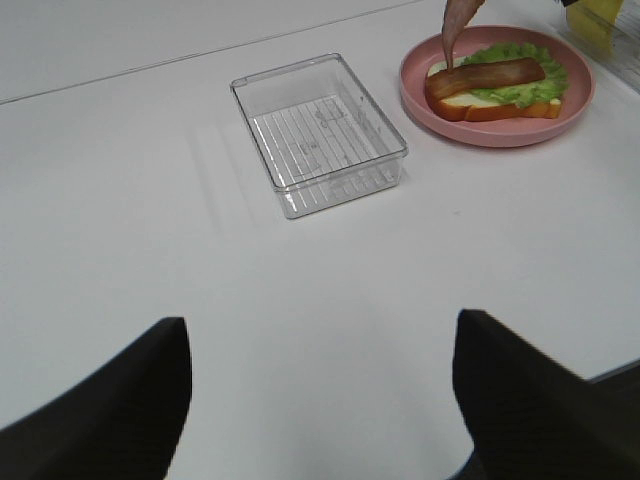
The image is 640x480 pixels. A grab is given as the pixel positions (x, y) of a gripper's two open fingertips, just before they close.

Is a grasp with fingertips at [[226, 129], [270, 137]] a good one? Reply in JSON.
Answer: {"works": true}

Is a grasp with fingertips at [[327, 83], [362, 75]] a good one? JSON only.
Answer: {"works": false, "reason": "finger_hits_object"}

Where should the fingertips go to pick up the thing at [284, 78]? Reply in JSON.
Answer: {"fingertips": [[241, 157], [272, 151]]}

